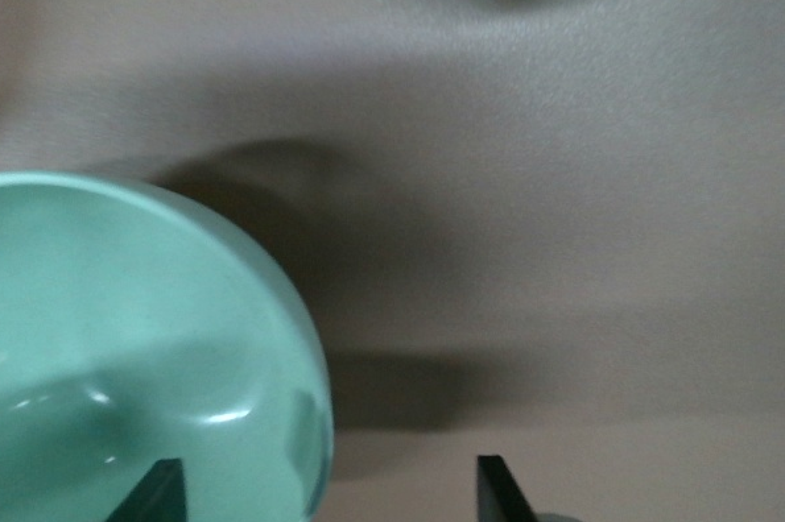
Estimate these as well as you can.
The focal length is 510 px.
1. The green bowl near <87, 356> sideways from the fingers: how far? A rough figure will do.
left by 93 millimetres
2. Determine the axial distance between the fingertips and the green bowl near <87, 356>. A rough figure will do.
~31 millimetres
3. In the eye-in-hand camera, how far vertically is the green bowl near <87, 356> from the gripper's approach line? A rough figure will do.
up by 27 millimetres
